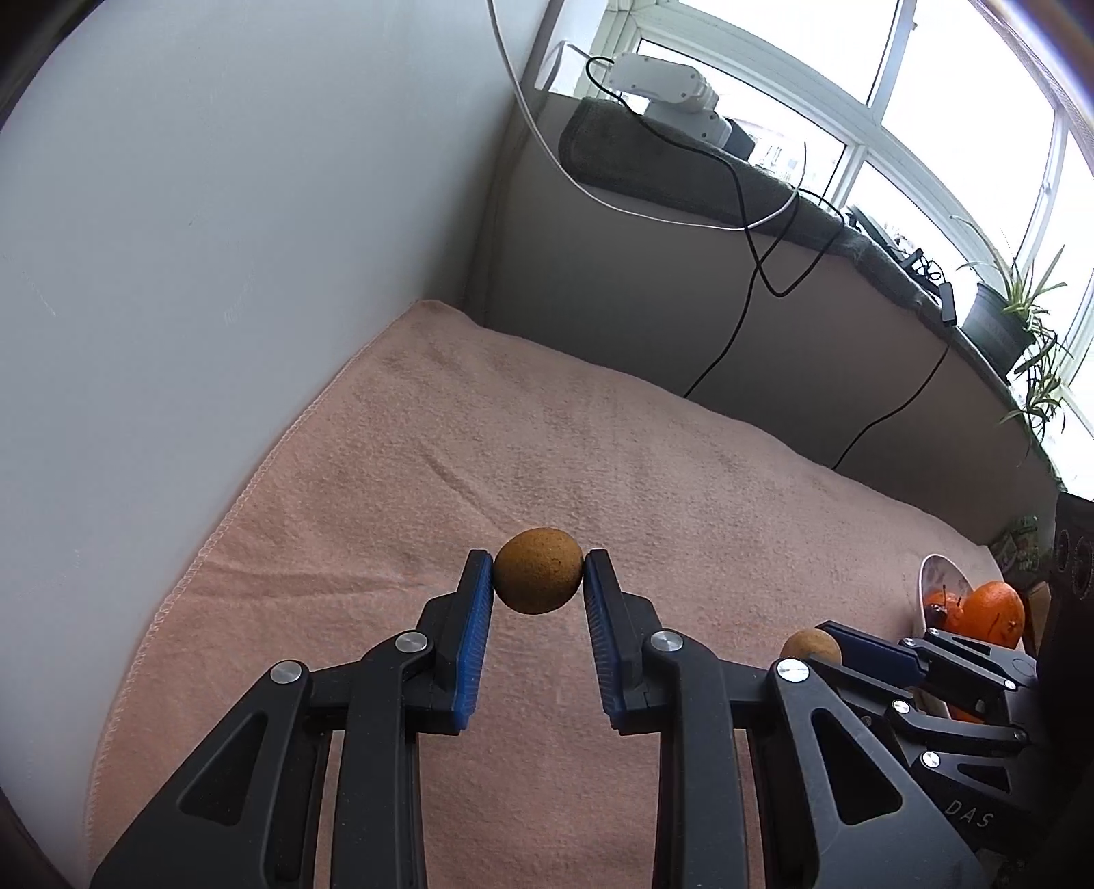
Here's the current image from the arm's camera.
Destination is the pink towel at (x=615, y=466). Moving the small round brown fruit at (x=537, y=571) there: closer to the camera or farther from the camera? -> farther
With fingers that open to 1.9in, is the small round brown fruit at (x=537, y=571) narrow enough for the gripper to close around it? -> yes
